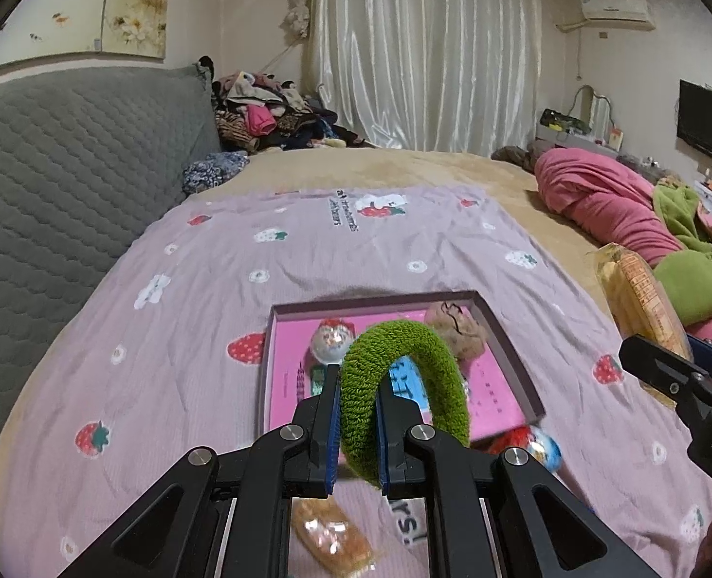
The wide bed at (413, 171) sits 109.4 cm from the camera.
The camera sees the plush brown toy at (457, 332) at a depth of 33.6 cm.
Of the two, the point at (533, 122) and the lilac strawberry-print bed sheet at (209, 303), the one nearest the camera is the lilac strawberry-print bed sheet at (209, 303).
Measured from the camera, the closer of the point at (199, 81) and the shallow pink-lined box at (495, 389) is the shallow pink-lined box at (495, 389).
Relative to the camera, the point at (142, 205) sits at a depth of 73.4 cm.
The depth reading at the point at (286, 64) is 192.2 cm.
